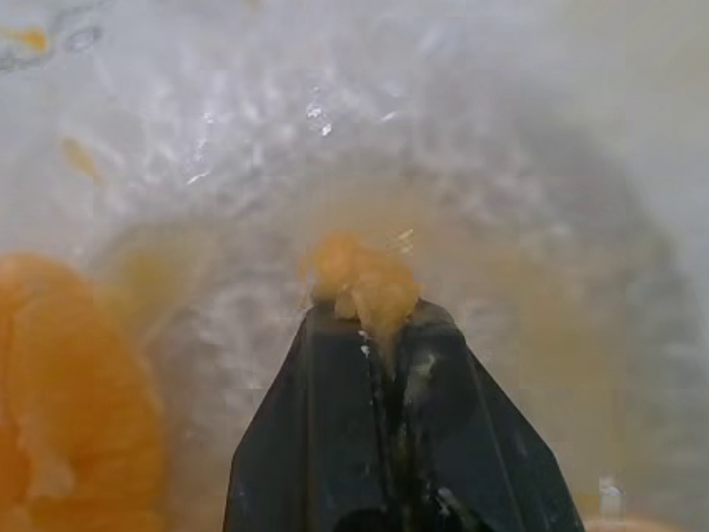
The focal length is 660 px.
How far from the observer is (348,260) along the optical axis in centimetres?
9.4

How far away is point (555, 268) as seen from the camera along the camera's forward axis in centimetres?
12.1

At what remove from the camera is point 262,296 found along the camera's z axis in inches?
4.89

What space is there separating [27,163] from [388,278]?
0.288ft

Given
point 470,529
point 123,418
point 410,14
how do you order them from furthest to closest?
point 410,14 > point 123,418 > point 470,529

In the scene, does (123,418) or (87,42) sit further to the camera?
(87,42)

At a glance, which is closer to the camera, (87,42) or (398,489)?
(398,489)

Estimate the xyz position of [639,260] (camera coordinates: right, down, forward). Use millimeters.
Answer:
(50, -1, 119)

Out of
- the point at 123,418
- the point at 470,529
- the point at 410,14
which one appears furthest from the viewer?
the point at 410,14

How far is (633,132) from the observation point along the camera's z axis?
122 mm

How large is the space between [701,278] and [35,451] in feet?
0.372

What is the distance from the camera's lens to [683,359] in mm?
116

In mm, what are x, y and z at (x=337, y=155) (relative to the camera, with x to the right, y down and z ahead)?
(-4, -22, 128)

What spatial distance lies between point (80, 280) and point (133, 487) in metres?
0.037

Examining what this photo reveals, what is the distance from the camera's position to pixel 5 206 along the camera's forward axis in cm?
13.2

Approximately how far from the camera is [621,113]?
0.122 meters

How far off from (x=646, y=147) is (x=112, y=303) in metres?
0.104

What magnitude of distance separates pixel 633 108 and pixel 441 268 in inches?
1.80

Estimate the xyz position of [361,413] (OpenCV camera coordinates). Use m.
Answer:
(0.001, 0.016, 0.070)

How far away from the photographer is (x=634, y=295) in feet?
0.390

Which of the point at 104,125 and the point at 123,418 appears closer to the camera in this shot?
the point at 123,418

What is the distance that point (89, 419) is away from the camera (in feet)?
0.324

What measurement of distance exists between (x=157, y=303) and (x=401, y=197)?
5.2cm
